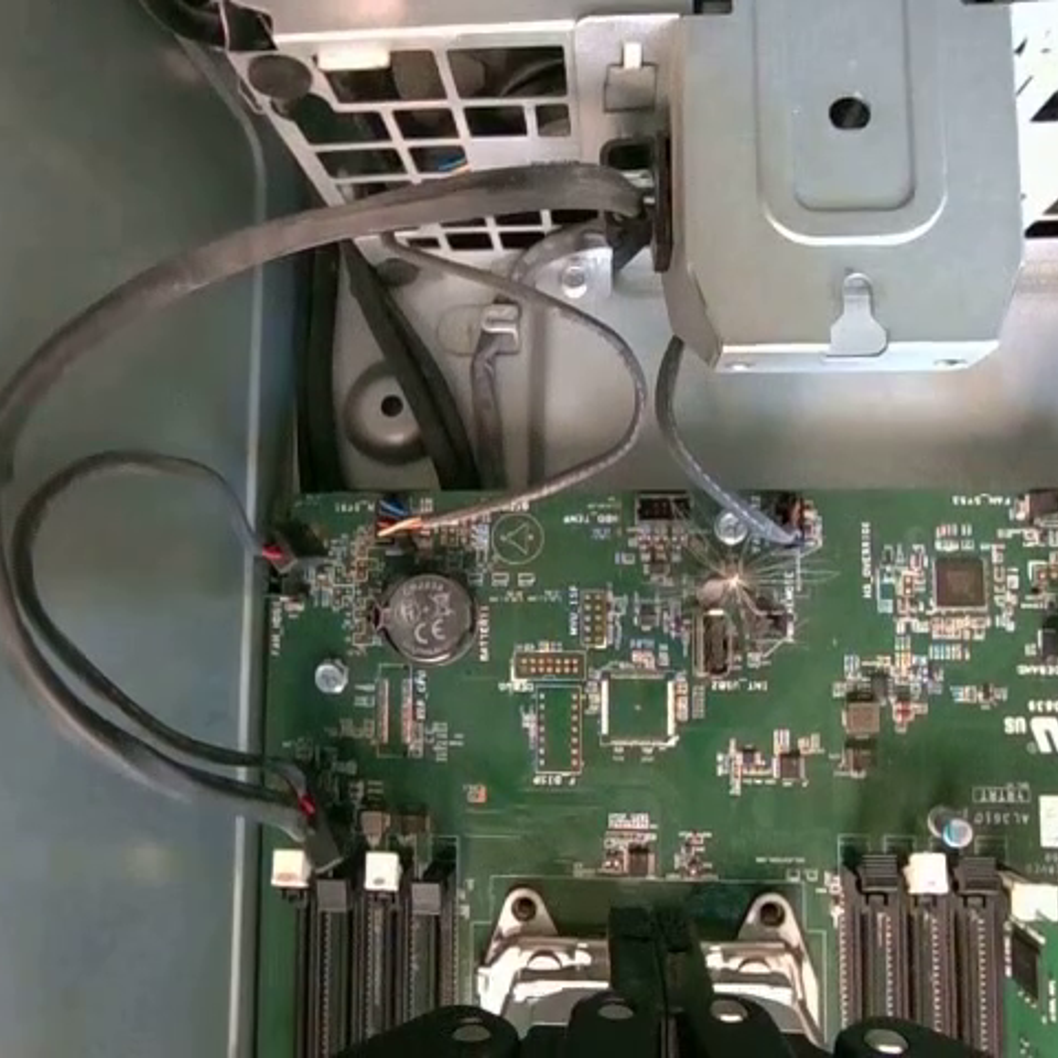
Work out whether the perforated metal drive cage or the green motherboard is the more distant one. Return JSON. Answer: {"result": "green motherboard"}
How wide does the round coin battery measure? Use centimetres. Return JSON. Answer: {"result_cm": 2.2}
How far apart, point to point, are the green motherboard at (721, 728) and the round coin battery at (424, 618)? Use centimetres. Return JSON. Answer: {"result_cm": 7.3}
